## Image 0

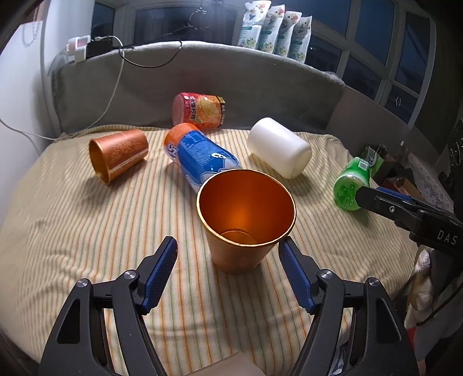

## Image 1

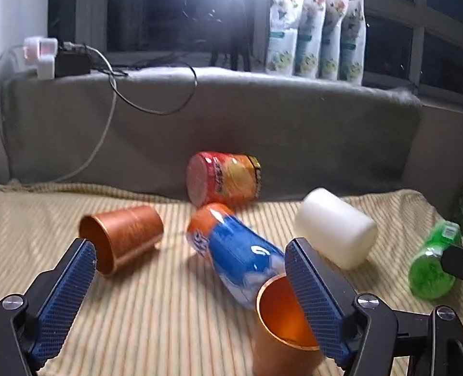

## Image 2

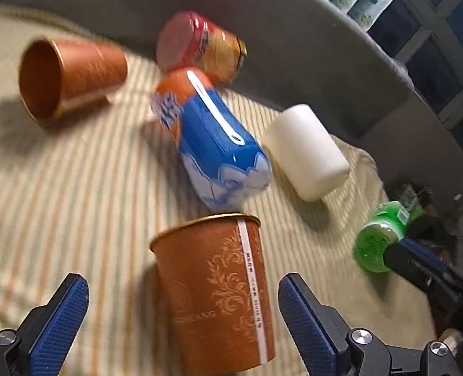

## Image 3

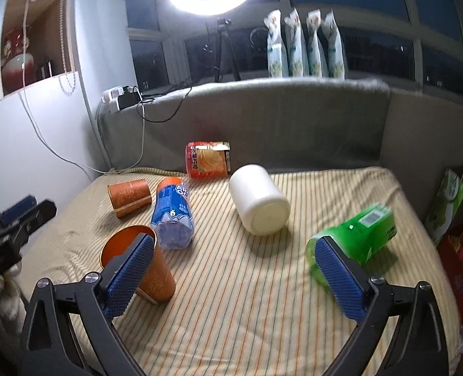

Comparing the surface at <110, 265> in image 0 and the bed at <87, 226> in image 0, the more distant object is the bed at <87, 226> in image 0.
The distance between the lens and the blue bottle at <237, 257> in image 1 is 11.1 inches.
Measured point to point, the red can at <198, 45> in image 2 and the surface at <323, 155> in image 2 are 7.5 inches apart.
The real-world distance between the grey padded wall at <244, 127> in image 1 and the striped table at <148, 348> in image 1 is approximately 14.8 inches.
